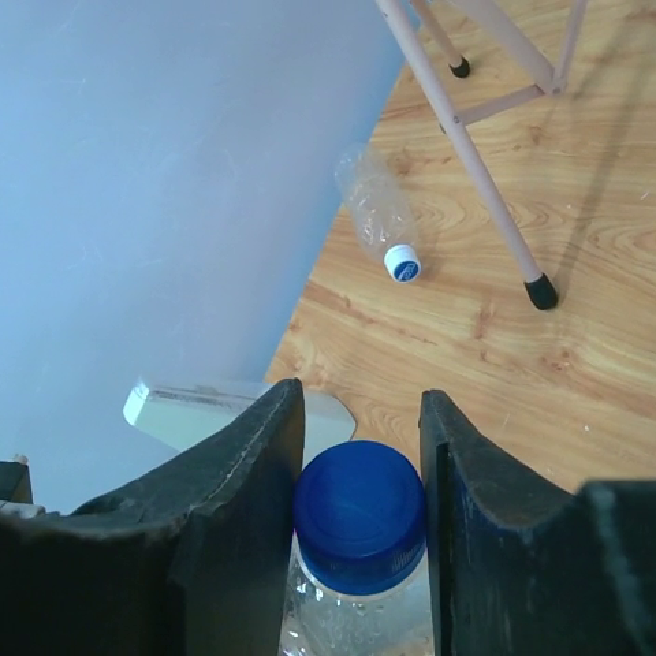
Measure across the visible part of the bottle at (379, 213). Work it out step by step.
Actual size: about 5.9 cm
Opposite edges: (354, 224), (407, 203)
Size in the image = sqrt((407 - 354)^2 + (224 - 203)^2) = 57 px
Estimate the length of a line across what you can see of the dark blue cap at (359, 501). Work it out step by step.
Actual size: about 3.2 cm
Opposite edges: (359, 442), (359, 595)
Size in the image = 595 - 442 = 153 px
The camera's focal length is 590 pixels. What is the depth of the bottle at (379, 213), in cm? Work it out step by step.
Distance from the camera = focal length * actual size / size in the image = 590 * 5.9 / 57 = 61.1 cm
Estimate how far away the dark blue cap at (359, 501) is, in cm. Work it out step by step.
Distance from the camera = focal length * actual size / size in the image = 590 * 3.2 / 153 = 12.3 cm
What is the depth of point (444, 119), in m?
0.393
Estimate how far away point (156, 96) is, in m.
0.648
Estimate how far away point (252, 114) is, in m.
0.706
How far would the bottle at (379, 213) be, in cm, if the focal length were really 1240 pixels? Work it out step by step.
Distance from the camera = focal length * actual size / size in the image = 1240 * 5.9 / 57 = 128.4 cm
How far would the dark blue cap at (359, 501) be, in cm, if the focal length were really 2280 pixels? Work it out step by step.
Distance from the camera = focal length * actual size / size in the image = 2280 * 3.2 / 153 = 47.7 cm
